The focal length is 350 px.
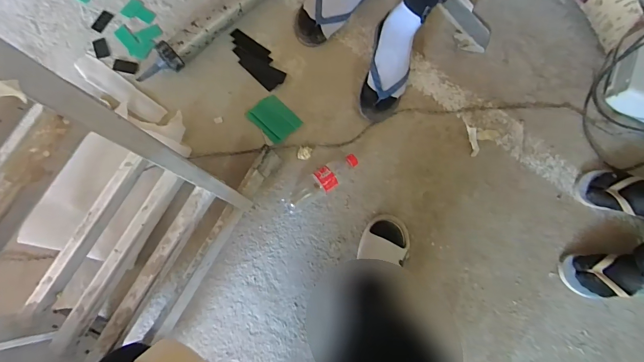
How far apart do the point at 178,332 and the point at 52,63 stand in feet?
2.149

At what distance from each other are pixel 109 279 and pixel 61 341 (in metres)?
0.114

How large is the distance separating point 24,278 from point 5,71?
71.9 centimetres

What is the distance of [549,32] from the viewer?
36.79 inches

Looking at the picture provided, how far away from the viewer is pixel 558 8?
948 millimetres

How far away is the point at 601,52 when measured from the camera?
38.05 inches

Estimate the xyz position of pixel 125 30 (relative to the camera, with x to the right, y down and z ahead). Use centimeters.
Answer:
(-45.7, -35.0, 80.1)

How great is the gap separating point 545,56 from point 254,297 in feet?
3.211

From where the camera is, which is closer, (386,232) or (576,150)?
(386,232)

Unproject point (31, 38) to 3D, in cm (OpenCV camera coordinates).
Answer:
(-64.8, -31.8, 77.1)

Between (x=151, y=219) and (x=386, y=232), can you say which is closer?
(x=151, y=219)

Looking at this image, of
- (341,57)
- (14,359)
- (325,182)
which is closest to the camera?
(14,359)

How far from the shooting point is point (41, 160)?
28.1 cm

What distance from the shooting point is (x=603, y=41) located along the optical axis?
0.968m

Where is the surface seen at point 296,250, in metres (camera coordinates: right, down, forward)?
(-0.059, 0.160, 0.794)

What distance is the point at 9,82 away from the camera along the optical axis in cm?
22.0

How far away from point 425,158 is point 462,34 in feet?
1.160

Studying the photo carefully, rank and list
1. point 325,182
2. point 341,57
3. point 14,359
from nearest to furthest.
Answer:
1. point 14,359
2. point 325,182
3. point 341,57

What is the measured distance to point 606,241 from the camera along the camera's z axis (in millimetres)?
861

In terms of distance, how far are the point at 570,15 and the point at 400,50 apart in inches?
21.74

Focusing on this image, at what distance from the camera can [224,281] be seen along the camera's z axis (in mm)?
767

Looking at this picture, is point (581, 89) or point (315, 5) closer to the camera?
point (315, 5)

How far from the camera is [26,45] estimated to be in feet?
2.475
